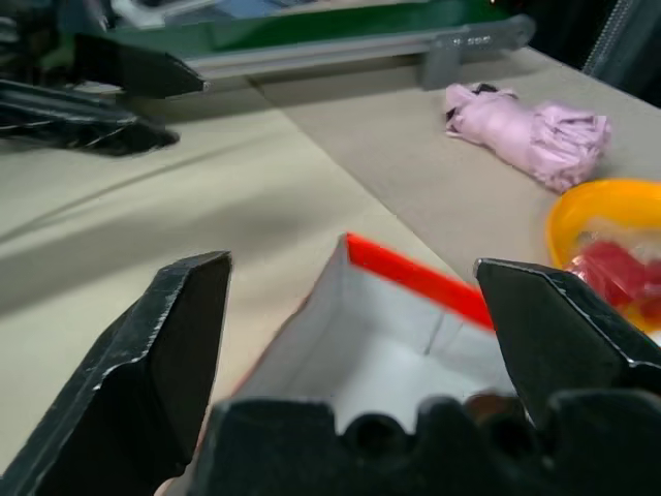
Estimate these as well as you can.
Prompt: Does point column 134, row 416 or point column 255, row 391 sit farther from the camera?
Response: Point column 255, row 391

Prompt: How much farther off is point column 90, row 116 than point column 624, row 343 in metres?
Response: 0.101 m

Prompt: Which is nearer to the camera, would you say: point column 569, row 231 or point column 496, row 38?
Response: Point column 569, row 231

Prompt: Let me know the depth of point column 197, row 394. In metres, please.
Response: 0.074 m

